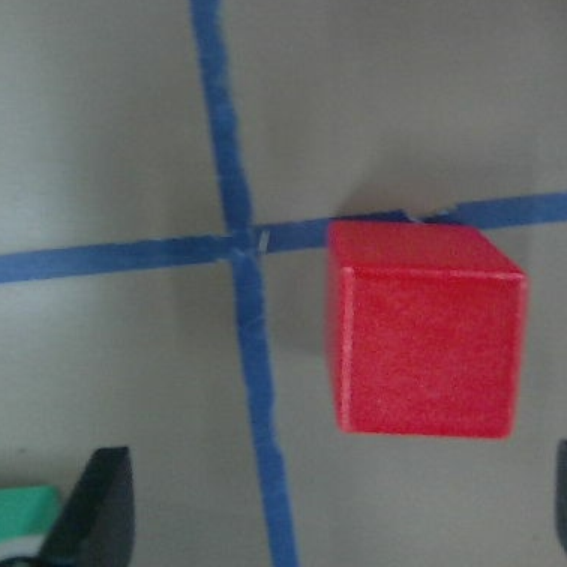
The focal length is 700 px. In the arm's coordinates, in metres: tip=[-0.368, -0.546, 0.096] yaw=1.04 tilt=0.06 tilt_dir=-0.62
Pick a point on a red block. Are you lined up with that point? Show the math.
Red block: pixel (425, 297)
Going straight down, the gripper lands at: (327, 367)
Error right in the image ≈ 0.027 m
Error up in the image ≈ 0.025 m
Image right, in the arm's axes = (cos(yaw), sin(yaw)) = (cos(1.04), sin(1.04)) = (0.506, 0.862)
Image up, in the arm's axes = (-sin(yaw), cos(yaw)) = (-0.862, 0.506)
Move = error right · image right + error up · image up = 0.027 · (0.506, 0.862) + 0.025 · (-0.862, 0.506) = (-0.008, 0.036) m
Target = tip + move = (-0.368, -0.546) + (-0.008, 0.036) = (-0.376, -0.510) m
Distance to move = √((-0.008)² + 0.036²) = 0.037 m
Lined up (within 0.02 m)? 0.037 ≥ 0.02, so no
